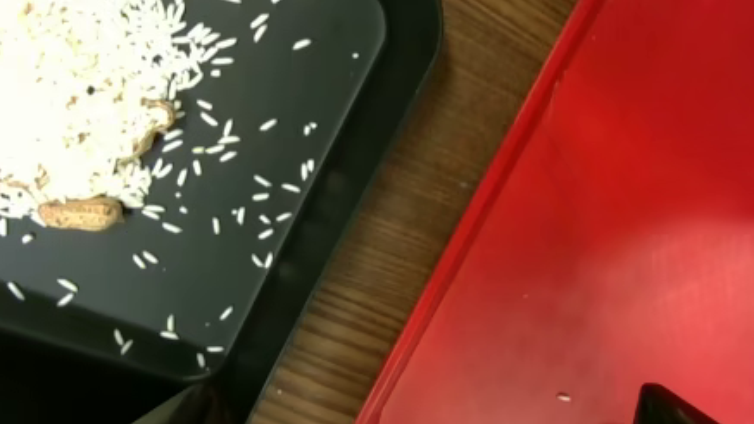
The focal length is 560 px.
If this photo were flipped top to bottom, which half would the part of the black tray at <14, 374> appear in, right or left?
Left

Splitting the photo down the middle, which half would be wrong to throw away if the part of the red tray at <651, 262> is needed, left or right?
Right

